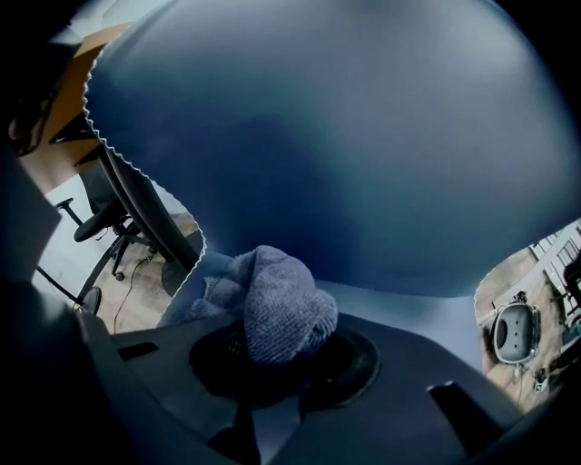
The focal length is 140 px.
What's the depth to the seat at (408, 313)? about 3.8 inches
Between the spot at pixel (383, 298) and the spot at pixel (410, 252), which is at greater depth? the spot at pixel (383, 298)
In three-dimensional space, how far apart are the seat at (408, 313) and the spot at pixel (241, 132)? about 7.9 inches
